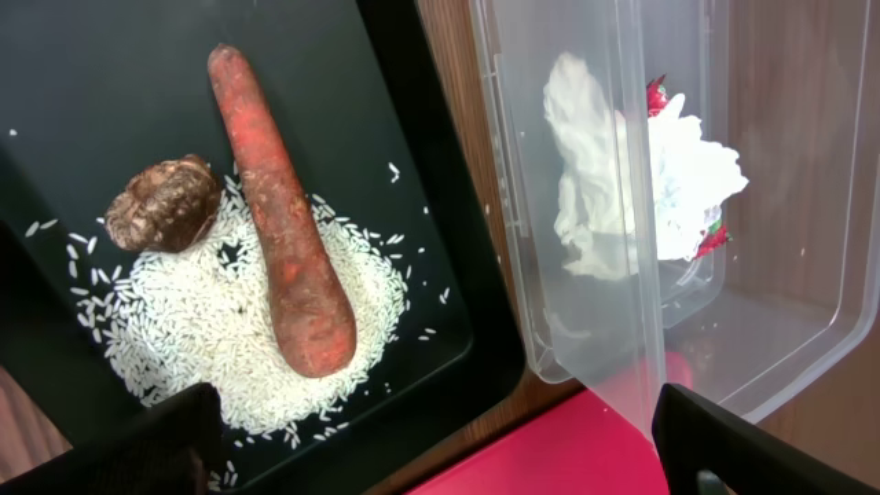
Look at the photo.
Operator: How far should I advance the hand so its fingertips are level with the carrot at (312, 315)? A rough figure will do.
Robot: 9 cm
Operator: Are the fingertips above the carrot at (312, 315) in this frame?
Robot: no
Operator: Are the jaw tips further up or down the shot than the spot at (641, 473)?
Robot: up
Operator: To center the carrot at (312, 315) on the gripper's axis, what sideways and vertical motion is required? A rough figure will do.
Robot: left by 5 cm, down by 4 cm
